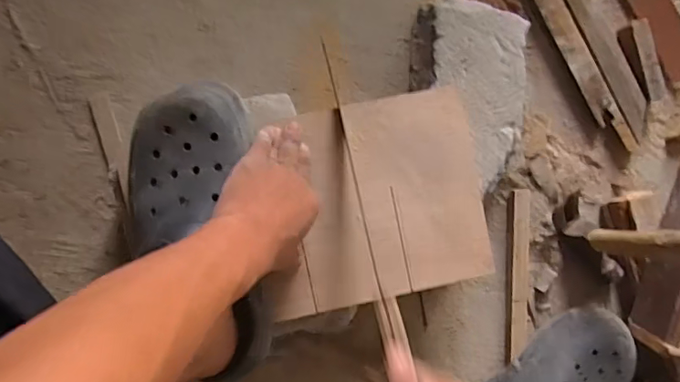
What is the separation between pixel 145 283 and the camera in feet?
0.853

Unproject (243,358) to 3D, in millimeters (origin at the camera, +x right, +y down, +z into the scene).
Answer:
(-87, 152, 474)

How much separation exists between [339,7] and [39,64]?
0.338 metres

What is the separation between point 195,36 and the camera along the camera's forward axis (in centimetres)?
61.0

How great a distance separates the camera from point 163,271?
0.920ft

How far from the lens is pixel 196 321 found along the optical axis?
10.82 inches

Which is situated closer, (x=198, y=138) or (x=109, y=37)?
(x=198, y=138)

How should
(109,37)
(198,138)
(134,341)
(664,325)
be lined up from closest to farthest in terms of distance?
(134,341), (198,138), (664,325), (109,37)

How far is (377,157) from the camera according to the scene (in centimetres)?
53.4

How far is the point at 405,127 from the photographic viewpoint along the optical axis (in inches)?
21.10

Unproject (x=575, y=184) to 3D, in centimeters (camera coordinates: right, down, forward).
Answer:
(28.9, -0.8, 62.4)

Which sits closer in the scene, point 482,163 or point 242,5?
point 482,163

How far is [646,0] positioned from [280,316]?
560mm

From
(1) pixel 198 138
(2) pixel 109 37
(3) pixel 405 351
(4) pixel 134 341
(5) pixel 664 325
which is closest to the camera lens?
(4) pixel 134 341

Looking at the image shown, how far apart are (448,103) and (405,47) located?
0.400ft

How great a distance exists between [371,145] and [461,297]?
23.1 cm

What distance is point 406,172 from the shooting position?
1.756 ft

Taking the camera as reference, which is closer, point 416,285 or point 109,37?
point 416,285

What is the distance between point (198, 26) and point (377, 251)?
1.075 feet

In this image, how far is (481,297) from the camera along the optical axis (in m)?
0.627

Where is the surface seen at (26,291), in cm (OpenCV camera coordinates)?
(-17.3, 5.6, 29.7)

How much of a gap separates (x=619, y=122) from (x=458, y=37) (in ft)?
0.769

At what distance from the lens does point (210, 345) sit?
17.47 inches
